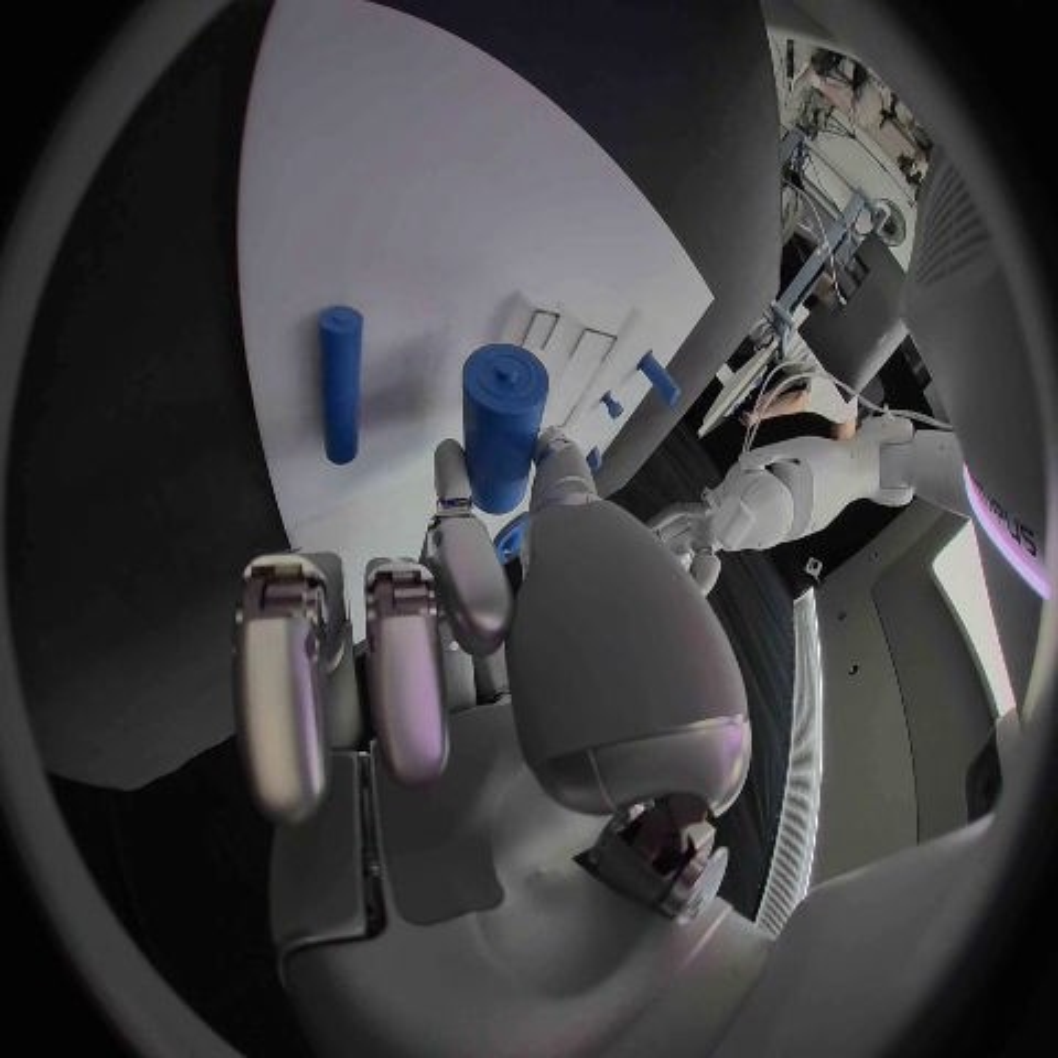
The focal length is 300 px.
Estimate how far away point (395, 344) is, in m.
0.11
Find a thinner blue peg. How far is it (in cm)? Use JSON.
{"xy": [340, 382], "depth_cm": 8.5}
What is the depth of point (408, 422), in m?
0.14
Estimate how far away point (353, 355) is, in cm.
8.2
